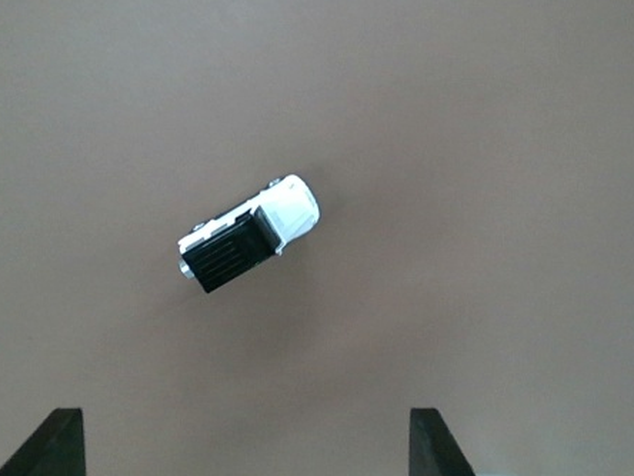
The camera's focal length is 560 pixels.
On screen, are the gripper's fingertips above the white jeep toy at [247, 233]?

nope

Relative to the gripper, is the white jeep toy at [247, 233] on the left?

yep

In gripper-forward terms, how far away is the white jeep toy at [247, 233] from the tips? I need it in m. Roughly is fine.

about 0.30 m

